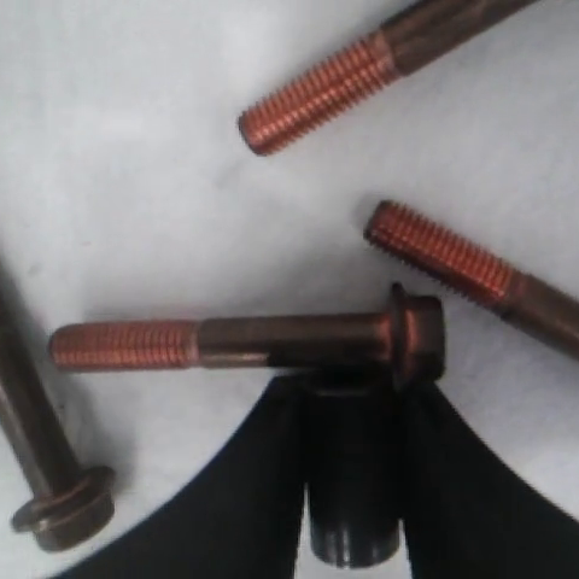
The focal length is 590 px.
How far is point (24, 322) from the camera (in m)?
0.117
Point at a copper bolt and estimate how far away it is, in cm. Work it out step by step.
Pixel: (401, 338)
Edge pixels: (105, 323), (443, 335)
Span in the image = √((443 - 105)² + (335 - 323)²) = 338 px
Real span ≈ 6.3 cm
Distance from the camera = focal length × real span / span in the image = 590 × 6.3 / 338 = 11.0 cm
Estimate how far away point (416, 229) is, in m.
0.104
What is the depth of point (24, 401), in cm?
11.0
